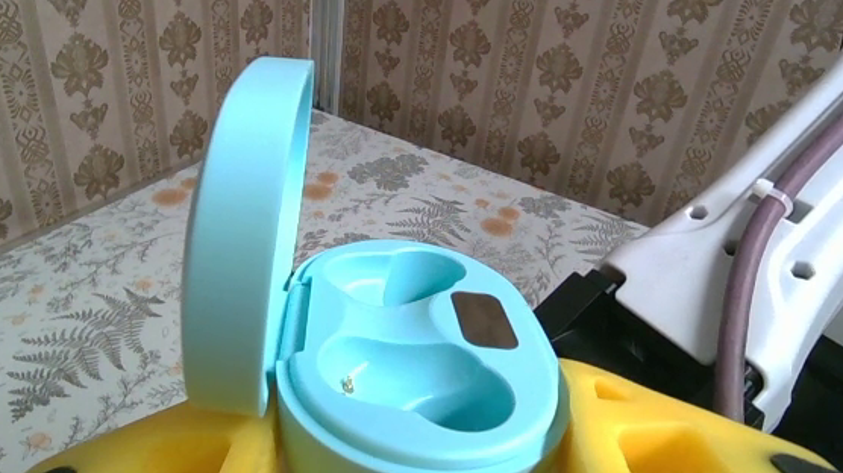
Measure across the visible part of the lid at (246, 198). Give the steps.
Real size ≈ 4.3 cm
Opposite edges: (218, 410), (265, 58)
Size in pixels = √((265 - 218)² + (410 - 58)²) = 355 px
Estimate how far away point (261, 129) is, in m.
0.064
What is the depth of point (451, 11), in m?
0.888
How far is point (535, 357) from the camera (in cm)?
8.3
